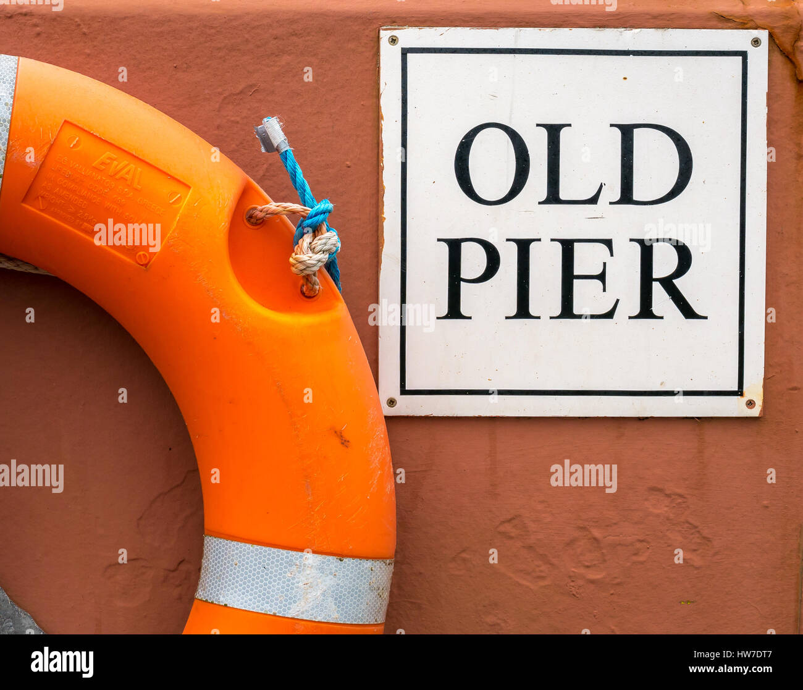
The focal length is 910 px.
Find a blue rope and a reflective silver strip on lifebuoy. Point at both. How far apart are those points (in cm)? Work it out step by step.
Blue rope: pixel (315, 211), depth ≈ 68.2 cm
Reflective silver strip on lifebuoy: pixel (293, 583), depth ≈ 69.0 cm
Offset across the image ≈ 28.1 cm
Depth offset = 69.0 − 68.2 = 0.8 cm
Distance = √(offset across the image² + depth offset²) = √(28.1² + 0.8²) = 28.1 cm
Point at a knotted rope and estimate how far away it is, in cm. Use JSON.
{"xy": [312, 214], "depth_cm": 68.3}
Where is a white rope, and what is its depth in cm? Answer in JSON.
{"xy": [305, 246], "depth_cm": 68.5}
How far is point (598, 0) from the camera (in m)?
0.787
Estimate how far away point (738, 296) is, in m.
0.794
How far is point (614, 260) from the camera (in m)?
0.791
